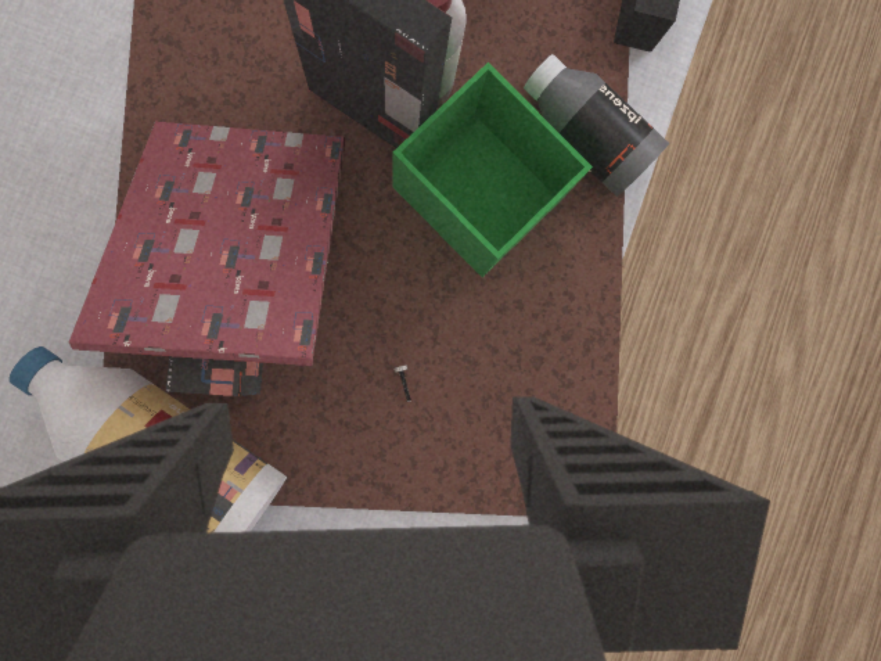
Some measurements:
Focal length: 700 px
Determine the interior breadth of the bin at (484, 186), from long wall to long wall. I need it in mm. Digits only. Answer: 77
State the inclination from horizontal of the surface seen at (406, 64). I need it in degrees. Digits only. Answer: 90
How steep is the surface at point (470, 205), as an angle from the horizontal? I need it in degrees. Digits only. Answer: 0
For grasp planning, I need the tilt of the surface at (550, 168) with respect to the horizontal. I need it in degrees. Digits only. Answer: 90
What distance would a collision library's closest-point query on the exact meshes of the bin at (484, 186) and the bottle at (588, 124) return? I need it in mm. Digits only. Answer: 20
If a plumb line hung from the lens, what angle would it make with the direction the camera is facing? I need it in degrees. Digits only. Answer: 6
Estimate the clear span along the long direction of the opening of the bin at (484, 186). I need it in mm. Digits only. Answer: 86
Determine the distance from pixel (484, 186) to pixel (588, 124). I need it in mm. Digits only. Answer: 84
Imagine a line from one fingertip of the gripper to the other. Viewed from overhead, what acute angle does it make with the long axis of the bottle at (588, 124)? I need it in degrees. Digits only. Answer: 45
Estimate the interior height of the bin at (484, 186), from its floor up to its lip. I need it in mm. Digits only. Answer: 75
